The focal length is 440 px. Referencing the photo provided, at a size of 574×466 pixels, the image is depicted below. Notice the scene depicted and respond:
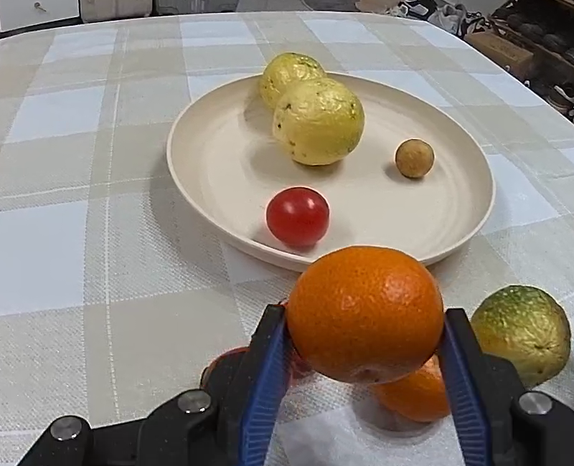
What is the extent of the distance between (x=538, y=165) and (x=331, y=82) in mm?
230

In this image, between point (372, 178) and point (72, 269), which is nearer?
point (72, 269)

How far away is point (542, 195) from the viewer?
0.341 meters

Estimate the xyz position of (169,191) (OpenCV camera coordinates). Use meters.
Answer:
(-0.084, -0.028, 0.305)

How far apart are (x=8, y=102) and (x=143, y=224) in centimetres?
25.5

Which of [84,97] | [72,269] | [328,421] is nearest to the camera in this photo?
[328,421]

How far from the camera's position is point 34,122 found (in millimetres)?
355

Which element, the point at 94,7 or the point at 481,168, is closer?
the point at 481,168

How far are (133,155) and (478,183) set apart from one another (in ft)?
0.873

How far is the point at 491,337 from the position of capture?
0.182 m

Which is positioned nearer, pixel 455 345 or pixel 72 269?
pixel 455 345

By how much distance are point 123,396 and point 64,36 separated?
0.511 meters

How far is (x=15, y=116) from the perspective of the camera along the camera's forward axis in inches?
14.25

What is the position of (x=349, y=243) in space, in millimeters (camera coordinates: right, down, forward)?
(40, 7, 279)

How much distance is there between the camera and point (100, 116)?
368mm

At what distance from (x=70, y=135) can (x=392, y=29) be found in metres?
0.504

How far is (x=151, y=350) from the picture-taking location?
217mm

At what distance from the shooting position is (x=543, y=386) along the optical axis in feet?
0.687

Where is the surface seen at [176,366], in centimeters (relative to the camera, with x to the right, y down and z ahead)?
(-5.7, 6.7, 21.2)

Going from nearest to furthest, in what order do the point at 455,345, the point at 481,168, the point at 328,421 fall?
the point at 455,345 → the point at 328,421 → the point at 481,168

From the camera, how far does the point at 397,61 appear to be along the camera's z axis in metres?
0.518

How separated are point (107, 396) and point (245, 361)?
0.140 meters

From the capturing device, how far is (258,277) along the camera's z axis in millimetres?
258
